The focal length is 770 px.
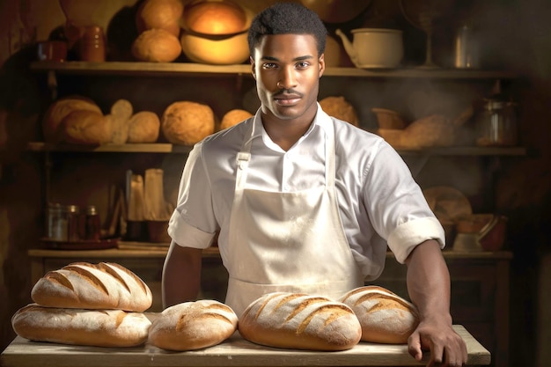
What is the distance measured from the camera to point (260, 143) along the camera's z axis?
2.00m

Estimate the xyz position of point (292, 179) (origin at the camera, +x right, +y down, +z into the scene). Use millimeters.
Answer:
(44, -11, 1959)

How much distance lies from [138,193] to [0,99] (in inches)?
31.1

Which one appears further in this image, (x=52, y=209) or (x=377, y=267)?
(x=52, y=209)

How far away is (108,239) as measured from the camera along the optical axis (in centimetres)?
358

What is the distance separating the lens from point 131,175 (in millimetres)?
3641

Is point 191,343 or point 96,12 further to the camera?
point 96,12

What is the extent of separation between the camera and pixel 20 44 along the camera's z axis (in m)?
3.68

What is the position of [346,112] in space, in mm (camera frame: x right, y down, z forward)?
(325, -327, 3545)

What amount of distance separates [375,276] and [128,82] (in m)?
2.16

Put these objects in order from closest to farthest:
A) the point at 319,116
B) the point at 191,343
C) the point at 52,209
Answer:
1. the point at 191,343
2. the point at 319,116
3. the point at 52,209

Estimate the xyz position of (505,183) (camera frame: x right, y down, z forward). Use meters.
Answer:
(1.15, 0.00, 3.84)

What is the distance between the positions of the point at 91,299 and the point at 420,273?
683 millimetres

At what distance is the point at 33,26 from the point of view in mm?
3736

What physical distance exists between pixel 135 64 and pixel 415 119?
138 cm

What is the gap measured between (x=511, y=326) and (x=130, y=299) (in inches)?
109

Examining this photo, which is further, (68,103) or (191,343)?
(68,103)

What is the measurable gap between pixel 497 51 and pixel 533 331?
4.53 feet

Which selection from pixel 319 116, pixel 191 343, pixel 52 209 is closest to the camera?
pixel 191 343

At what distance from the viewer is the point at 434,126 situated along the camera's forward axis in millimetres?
3500

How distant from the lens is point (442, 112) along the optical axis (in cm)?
384

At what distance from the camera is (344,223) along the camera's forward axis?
195 cm

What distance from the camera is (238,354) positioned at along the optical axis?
1.39 m
